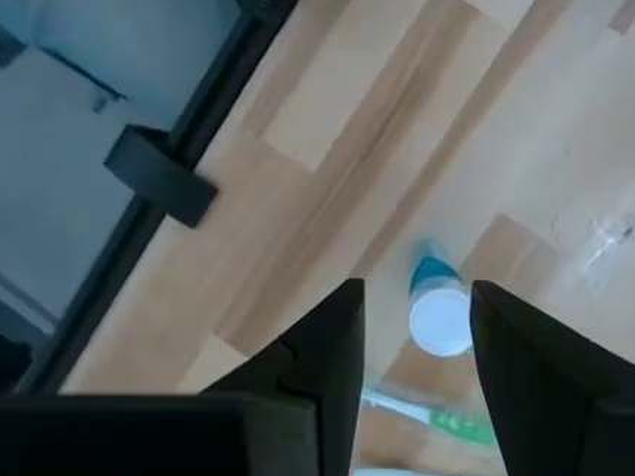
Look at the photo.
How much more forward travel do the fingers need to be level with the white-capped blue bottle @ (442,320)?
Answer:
3.4cm
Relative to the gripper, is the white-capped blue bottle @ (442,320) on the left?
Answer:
no
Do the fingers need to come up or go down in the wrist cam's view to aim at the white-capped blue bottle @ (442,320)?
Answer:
down
